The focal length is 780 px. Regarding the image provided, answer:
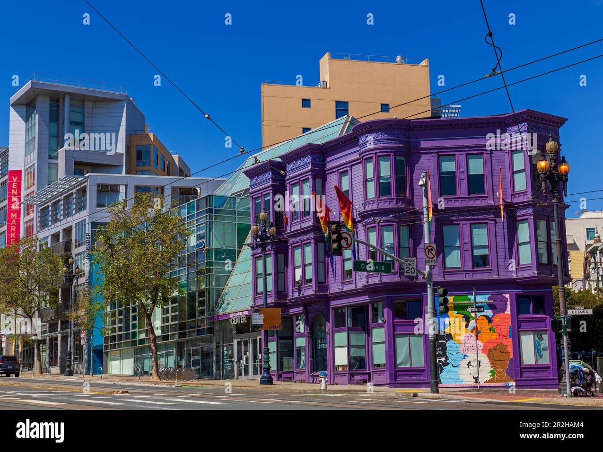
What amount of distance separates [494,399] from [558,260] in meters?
6.12

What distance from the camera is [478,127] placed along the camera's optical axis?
39.6 m

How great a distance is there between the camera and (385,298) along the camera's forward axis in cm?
3898

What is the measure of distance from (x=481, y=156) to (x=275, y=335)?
16.4 meters

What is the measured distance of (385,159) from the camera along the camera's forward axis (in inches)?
1569

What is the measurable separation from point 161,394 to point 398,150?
57.7 feet

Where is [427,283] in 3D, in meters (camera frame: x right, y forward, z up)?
(5.22, 32.17, -2.38)

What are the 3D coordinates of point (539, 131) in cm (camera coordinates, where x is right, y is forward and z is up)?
(1189, 3871, 471)

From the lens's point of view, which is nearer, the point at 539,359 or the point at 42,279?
the point at 539,359

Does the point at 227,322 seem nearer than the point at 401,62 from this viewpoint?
Yes

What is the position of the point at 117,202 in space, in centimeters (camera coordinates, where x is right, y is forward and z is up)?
(-1263, 5335, 161)

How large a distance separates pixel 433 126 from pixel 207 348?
23884mm

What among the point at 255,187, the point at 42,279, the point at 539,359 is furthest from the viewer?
the point at 42,279

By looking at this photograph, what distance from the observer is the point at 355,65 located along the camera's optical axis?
7501 cm

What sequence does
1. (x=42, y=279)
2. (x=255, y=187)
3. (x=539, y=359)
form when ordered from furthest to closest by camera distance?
(x=42, y=279) > (x=255, y=187) > (x=539, y=359)

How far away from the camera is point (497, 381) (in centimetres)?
3718

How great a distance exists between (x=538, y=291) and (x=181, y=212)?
3021 centimetres

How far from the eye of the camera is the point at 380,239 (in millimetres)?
39165

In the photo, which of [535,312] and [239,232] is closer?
[535,312]

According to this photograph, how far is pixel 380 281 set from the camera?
3898cm

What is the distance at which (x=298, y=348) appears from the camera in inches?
1773

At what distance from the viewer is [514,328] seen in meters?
37.5

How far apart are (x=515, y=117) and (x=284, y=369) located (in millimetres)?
19724
